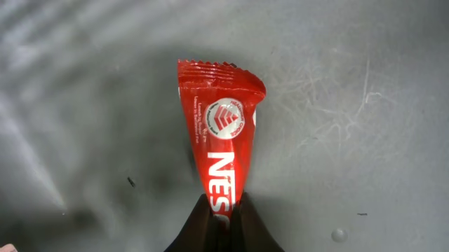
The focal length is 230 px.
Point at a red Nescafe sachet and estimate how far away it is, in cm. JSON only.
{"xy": [224, 133], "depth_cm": 7.9}
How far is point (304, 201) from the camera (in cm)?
9.7
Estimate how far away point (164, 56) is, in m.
0.10
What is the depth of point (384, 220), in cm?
9.6
